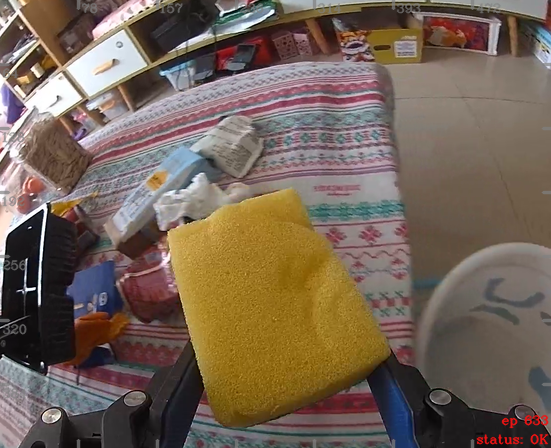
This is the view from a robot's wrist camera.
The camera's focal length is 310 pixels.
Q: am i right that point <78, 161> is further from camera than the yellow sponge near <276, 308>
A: yes
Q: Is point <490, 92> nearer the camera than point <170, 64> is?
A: yes
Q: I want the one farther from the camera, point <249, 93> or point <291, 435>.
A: point <249, 93>
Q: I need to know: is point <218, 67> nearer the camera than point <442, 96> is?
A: no
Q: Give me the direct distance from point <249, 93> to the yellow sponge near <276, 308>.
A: 35.3 centimeters
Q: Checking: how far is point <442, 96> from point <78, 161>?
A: 89.0 centimeters
